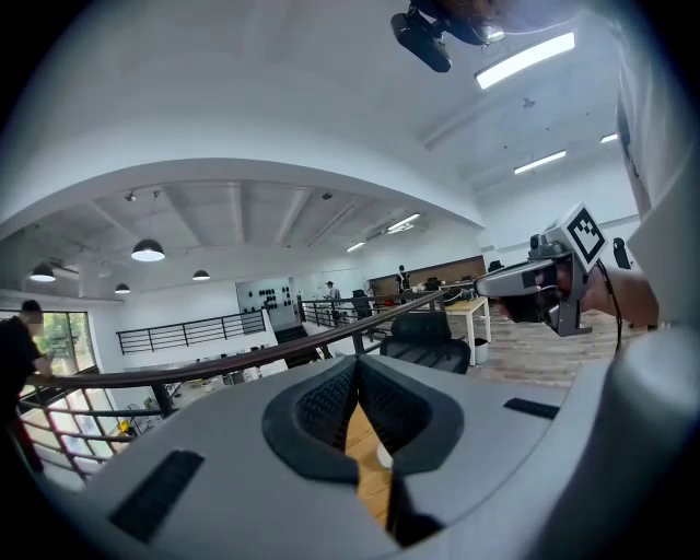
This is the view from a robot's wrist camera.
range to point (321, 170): 1024 millimeters
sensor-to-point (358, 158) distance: 1267 millimeters
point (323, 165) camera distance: 1041 millimeters
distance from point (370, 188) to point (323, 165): 494 millimeters
